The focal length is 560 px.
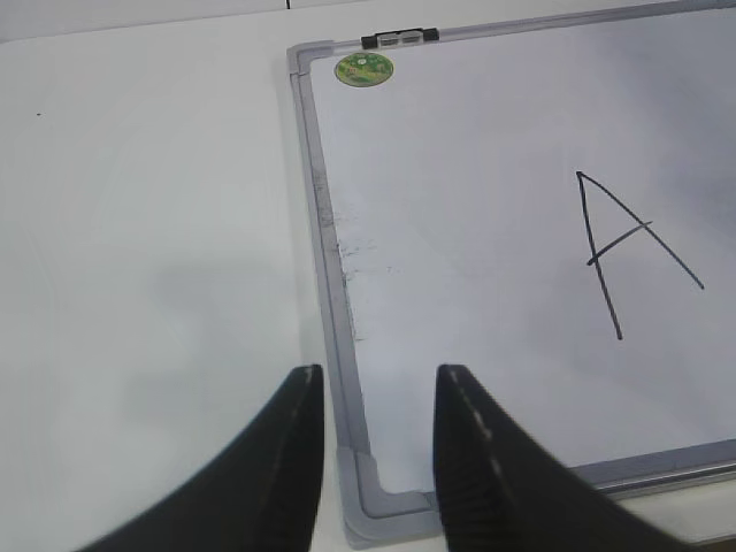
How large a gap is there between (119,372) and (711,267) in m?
0.377

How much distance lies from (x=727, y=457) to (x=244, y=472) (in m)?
0.304

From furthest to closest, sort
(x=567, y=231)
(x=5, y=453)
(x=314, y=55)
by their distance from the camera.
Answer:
(x=314, y=55) → (x=567, y=231) → (x=5, y=453)

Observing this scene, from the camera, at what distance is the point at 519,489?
2.91 inches

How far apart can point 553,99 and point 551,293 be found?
0.657ft

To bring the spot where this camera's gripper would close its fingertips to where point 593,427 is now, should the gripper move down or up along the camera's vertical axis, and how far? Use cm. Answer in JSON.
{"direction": "down", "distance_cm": 5.6}

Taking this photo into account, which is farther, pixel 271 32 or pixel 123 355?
pixel 271 32

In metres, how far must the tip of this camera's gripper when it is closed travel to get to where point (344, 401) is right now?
0.203

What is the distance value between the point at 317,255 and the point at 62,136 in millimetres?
258

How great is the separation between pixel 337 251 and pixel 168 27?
34.5 cm

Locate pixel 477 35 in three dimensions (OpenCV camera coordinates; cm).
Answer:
(10.4, -21.1, 54.0)

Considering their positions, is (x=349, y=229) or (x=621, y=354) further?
(x=349, y=229)

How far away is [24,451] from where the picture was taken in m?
0.316

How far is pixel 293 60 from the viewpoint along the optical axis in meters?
0.525

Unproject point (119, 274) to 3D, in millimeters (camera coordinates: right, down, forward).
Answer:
(-170, 12, 389)

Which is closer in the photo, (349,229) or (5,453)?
(5,453)

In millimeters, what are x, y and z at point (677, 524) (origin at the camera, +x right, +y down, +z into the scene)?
(153, 132, 282)

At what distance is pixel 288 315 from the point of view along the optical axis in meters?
0.365

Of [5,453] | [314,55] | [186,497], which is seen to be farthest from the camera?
[314,55]

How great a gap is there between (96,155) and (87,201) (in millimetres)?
51

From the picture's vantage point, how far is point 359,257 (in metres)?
0.382

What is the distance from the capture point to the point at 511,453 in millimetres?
83

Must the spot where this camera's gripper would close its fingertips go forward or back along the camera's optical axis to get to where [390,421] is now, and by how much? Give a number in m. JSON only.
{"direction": "forward", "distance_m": 0.190}

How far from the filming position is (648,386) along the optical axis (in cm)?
31.9

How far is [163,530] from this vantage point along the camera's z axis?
6.4 centimetres

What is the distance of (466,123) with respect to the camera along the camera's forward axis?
1.519 feet

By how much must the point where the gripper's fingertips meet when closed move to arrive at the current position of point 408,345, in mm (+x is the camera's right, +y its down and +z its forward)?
(22, 18, 219)
